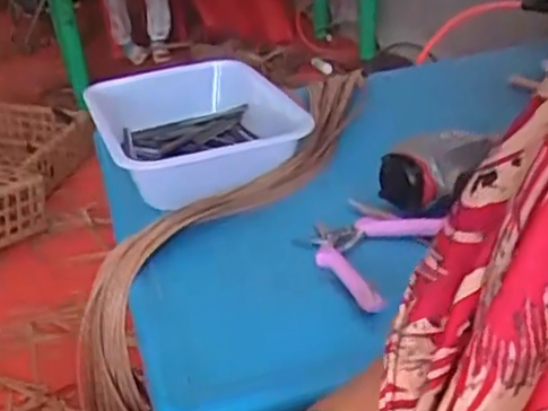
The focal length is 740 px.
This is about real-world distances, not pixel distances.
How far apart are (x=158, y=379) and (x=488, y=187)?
0.31m

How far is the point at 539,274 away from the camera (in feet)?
0.78

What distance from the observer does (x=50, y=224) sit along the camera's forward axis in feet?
6.53

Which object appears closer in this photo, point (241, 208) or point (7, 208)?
point (241, 208)

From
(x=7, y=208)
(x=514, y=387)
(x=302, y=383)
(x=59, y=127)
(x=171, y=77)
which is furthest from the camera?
(x=59, y=127)

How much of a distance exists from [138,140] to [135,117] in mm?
35

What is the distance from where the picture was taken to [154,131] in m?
1.03

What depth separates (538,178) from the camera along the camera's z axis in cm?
25.1

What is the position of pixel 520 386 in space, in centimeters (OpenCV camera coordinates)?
(7.8, 5.8, 24.0)

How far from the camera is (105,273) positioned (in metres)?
0.70

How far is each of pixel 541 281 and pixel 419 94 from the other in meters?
0.86

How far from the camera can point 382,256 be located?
2.226 feet

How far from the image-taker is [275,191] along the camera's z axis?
2.634ft

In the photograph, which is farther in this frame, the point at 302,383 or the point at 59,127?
the point at 59,127

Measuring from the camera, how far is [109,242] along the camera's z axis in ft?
6.63

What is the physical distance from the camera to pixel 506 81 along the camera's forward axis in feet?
3.81

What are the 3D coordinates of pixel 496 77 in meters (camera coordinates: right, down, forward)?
(0.334, -0.193, 1.160)

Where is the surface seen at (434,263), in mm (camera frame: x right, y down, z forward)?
(69, 25, 327)

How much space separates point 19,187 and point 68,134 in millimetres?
917

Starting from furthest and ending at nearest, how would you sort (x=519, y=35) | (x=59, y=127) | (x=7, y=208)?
1. (x=59, y=127)
2. (x=7, y=208)
3. (x=519, y=35)

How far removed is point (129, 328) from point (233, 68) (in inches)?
20.12

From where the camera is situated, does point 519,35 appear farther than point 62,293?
No

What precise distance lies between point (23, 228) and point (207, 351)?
1.44m
